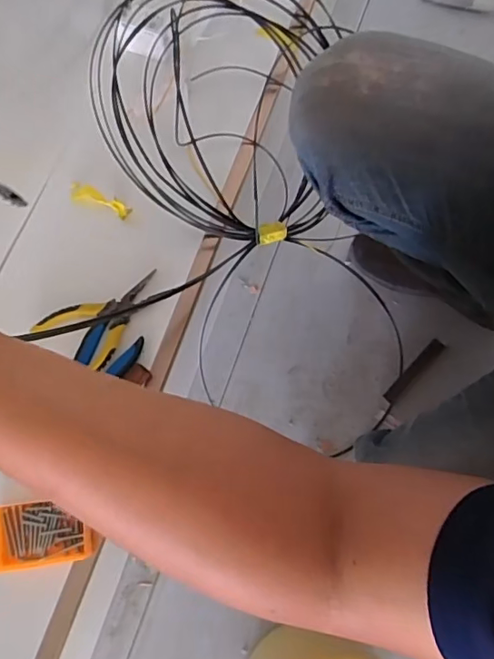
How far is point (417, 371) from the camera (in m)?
0.761
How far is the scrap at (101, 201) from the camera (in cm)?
62.9
